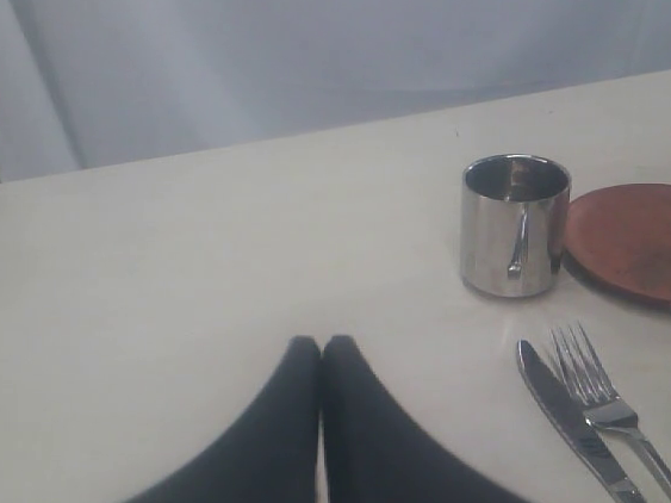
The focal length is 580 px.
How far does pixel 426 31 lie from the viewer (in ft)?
2.519

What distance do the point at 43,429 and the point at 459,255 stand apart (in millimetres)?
310

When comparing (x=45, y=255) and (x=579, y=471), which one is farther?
(x=45, y=255)

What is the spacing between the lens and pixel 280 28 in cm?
74.0

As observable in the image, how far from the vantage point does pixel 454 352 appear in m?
0.375

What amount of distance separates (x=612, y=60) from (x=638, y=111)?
233mm

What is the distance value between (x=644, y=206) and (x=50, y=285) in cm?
48.7

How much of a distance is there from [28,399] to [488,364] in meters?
0.298

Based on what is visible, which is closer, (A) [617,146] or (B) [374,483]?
(B) [374,483]

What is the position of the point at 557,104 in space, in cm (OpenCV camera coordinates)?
(25.4, -16.9, 67.8)

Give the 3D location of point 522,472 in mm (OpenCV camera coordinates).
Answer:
(94, 111, 303)

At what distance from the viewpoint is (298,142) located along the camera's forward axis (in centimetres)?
68.0

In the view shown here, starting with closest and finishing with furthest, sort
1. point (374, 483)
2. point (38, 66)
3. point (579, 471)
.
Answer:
point (374, 483)
point (579, 471)
point (38, 66)

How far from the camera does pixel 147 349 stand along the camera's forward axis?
41.3cm

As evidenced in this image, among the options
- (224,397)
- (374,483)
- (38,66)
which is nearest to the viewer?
(374,483)

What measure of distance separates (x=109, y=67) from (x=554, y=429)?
26.17 inches

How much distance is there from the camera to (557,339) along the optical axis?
375mm

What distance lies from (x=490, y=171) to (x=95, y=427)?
1.009 feet

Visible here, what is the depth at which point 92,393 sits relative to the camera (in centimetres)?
38.6

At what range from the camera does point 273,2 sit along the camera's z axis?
72.1cm

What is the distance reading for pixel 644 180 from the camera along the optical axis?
0.517 m

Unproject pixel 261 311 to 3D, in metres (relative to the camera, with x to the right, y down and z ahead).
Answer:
(-0.054, 0.044, 0.430)

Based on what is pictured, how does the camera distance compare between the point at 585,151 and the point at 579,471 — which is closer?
the point at 579,471
